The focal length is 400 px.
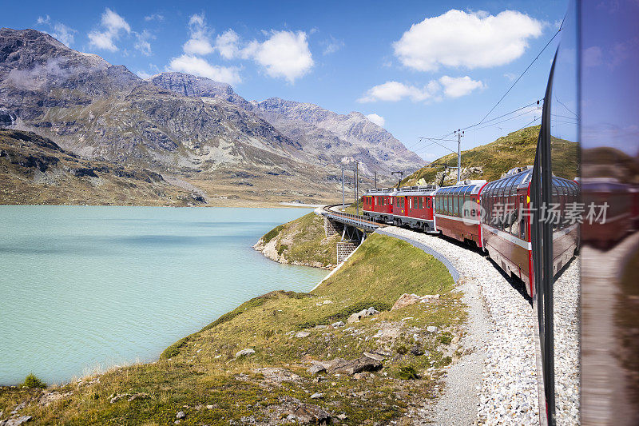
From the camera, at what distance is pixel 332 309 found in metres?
27.4

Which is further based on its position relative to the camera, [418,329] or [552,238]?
[418,329]

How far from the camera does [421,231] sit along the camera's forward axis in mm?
44094

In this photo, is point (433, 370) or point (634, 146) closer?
point (634, 146)

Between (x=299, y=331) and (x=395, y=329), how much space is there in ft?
22.4

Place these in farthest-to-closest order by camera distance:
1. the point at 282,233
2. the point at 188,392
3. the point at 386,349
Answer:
1. the point at 282,233
2. the point at 386,349
3. the point at 188,392

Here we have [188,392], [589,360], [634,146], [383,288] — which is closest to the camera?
[634,146]

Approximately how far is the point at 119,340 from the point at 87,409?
2167 cm

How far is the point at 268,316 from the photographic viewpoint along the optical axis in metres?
28.2

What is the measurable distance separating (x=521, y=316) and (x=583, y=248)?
1450cm

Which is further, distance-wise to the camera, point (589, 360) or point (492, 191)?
point (492, 191)

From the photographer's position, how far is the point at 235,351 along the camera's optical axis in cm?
2253

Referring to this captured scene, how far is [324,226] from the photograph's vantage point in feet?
243

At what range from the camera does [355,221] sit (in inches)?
2306

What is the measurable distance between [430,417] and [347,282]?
28799 millimetres

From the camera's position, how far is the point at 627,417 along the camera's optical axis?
3.76 feet

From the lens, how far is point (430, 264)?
2903cm

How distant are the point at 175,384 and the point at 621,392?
14.2 meters

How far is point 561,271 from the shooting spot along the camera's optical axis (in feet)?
8.98

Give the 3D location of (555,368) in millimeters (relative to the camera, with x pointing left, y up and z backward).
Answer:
(-1726, -1139, -2902)

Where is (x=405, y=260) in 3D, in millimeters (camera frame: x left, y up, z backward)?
(-7377, -4049, -34094)

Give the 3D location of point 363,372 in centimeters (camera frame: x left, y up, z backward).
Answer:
(-150, -550, -1366)

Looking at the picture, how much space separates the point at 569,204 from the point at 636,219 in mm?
894
